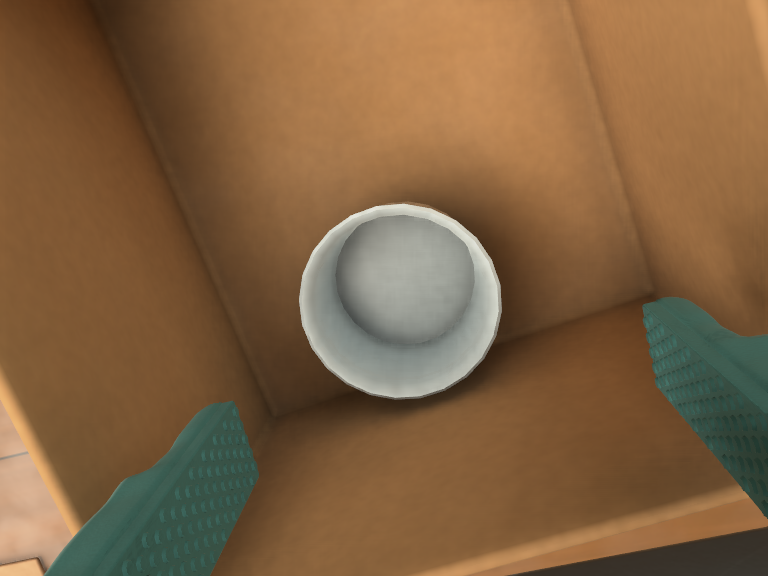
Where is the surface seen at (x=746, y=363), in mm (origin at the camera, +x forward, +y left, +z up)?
(124, -67, -14)

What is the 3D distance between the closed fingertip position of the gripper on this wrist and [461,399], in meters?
0.092

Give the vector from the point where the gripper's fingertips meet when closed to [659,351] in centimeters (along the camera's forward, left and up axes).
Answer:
(-1.9, -5.1, 1.3)

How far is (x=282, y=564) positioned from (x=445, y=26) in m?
0.219

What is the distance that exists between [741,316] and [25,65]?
0.245 meters

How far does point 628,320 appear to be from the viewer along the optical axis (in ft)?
0.941

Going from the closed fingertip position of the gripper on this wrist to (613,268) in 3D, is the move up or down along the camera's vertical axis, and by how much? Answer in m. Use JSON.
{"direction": "up", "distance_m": 0.037}

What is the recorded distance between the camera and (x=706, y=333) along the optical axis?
0.142m

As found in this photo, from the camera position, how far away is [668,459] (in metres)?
0.184

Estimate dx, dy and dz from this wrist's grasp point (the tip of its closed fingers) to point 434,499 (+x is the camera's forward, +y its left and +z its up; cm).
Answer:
(2.5, 0.0, -3.6)

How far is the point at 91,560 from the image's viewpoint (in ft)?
0.392

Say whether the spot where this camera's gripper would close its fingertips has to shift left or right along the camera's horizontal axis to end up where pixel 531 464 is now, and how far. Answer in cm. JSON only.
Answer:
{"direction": "right", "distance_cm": 3.0}

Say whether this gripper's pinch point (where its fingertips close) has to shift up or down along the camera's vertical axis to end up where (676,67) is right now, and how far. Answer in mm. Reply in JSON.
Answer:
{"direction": "up", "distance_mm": 90}

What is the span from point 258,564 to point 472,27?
224 millimetres

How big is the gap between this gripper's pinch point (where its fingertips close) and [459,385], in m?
0.106

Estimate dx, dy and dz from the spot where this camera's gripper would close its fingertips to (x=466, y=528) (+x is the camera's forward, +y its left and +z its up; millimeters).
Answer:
(5, -8, -38)

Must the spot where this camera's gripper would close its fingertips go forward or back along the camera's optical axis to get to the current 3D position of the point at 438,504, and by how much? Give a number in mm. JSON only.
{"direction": "forward", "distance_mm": 22}

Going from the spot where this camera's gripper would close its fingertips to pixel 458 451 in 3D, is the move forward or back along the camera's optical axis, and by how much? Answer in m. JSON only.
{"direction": "forward", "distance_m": 0.049}

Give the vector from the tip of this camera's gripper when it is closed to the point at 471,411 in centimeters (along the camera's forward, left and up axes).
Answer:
(7.5, -1.8, -1.8)

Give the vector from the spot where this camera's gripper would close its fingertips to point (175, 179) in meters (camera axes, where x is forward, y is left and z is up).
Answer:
(0.128, 0.111, 0.078)
